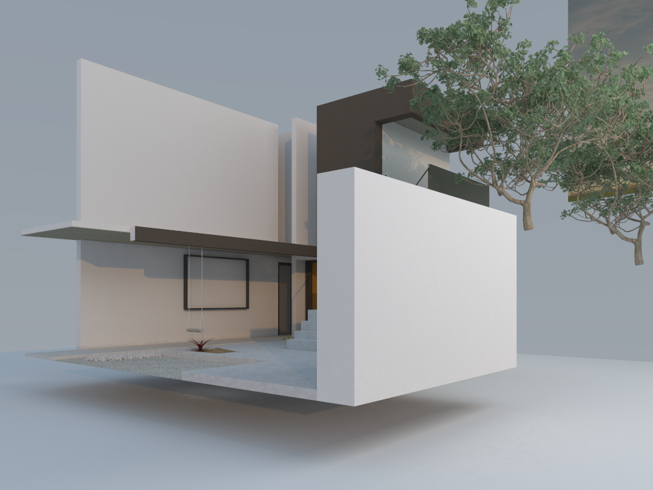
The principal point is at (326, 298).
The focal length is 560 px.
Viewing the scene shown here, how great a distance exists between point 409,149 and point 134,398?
8.79 m

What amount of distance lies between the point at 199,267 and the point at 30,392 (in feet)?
15.4

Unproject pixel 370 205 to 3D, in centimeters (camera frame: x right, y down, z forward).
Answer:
(45, -95, 575)

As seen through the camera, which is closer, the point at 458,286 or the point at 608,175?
the point at 458,286

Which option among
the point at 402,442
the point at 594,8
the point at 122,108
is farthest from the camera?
the point at 594,8

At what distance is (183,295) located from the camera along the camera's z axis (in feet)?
43.0

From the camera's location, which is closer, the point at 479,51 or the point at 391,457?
the point at 391,457

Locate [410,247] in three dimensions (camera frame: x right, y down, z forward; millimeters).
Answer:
(955, -569, 6361)

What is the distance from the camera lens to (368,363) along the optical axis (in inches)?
225

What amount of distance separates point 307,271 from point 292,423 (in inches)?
310

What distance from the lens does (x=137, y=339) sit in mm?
12184

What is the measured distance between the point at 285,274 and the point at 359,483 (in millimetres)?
10986

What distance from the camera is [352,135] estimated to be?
13.3m

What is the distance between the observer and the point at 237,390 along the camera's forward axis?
10.4m

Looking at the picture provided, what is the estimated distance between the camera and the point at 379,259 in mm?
5874

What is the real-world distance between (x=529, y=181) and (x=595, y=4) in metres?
14.1

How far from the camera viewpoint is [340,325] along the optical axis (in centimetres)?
565

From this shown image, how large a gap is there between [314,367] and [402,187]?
2.82m

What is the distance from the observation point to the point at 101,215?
11.6 m

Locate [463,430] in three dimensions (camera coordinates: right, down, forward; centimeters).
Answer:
(177, 171, 725)

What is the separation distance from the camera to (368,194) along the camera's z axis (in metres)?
5.72

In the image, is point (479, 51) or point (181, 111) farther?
point (181, 111)

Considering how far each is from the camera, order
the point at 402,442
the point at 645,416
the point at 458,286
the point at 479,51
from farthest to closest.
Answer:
the point at 479,51 > the point at 645,416 > the point at 458,286 > the point at 402,442
